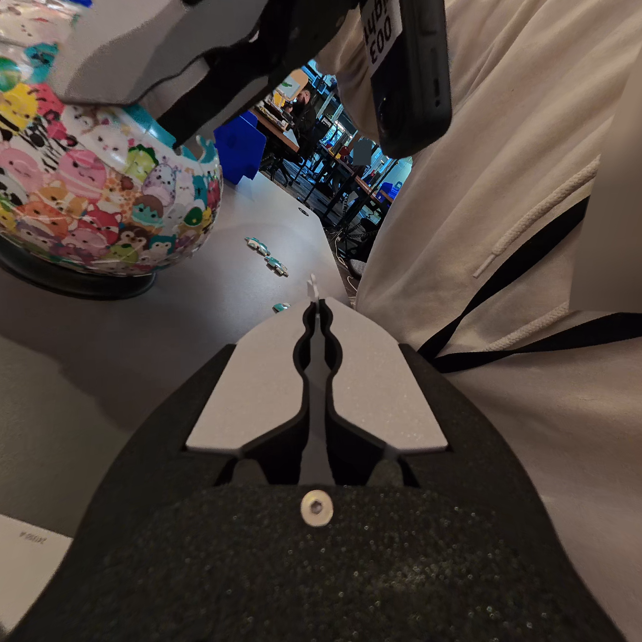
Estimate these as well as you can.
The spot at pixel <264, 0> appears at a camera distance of 10.9 cm.
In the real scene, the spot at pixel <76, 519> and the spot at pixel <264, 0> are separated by 22.0 cm, point to point.
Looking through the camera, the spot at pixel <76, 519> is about 10.6 cm away.
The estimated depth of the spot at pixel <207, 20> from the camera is 9.9 cm.
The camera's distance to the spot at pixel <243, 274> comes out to 31.2 cm.
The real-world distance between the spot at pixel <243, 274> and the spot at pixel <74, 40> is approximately 22.6 cm.
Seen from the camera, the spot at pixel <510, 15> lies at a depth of 24.6 cm.
